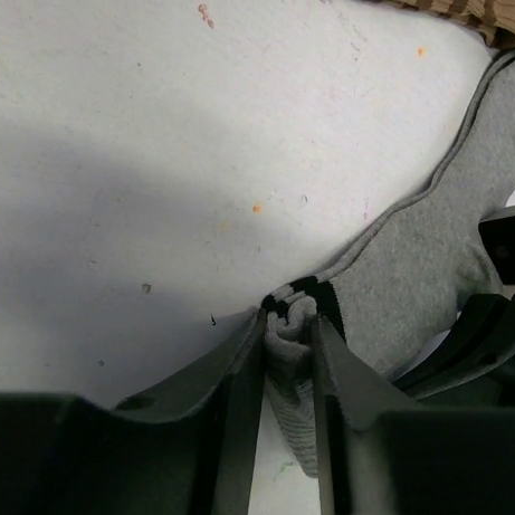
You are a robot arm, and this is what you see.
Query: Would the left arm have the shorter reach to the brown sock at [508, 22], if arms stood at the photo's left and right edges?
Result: no
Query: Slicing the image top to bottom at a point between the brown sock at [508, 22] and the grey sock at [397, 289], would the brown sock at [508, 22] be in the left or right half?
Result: right
